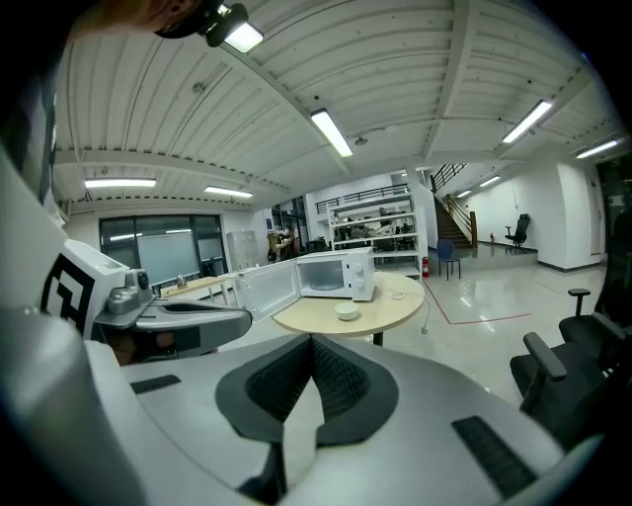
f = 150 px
Prompt: How far back from the lens is the spot at pixel (403, 246), in cm?
Response: 386 centimetres

Prompt: How far back from the lens is the small white bowl located at (347, 310), in cm?
Response: 59 centimetres

Prompt: How far back from the lens is the white microwave located at (336, 273), in cm?
Response: 88 centimetres

Prompt: How far back from the lens is the spot at pixel (317, 201), in cm?
Response: 568 centimetres

Prompt: How far back from the lens is the spot at pixel (425, 145), in cm?
Response: 231 centimetres

Prompt: How far back from the lens is the spot at pixel (300, 302), in cm?
Response: 86 centimetres

Prompt: Could you estimate how far the spot at pixel (405, 156) is from the camera, in cm?
Response: 282 centimetres

Prompt: How far do you reckon the white microwave located at (336, 273) is from the small white bowl located at (347, 310), in cm?
Response: 32 centimetres

